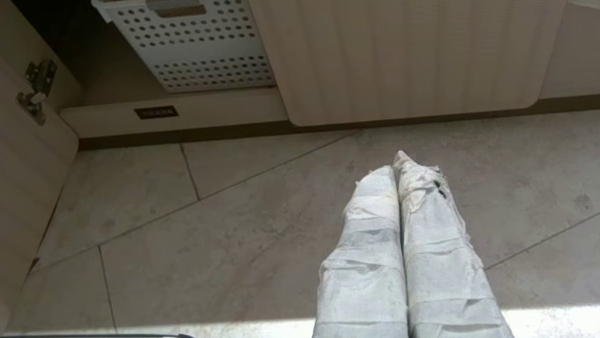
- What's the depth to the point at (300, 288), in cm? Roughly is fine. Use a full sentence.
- Along the camera's viewing axis, the point at (300, 288) is 77 cm out.
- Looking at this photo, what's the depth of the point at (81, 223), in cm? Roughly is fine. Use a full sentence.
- The point at (81, 223) has a depth from the camera of 93 cm.
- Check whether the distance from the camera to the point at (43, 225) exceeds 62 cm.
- Yes
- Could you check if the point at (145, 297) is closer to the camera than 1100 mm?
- Yes
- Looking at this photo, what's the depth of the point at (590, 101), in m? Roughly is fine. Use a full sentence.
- The camera is separated from the point at (590, 101) by 0.82 m.
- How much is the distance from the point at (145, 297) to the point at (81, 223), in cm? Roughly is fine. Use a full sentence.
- distance from the point at (145, 297) to the point at (81, 223) is roughly 21 cm
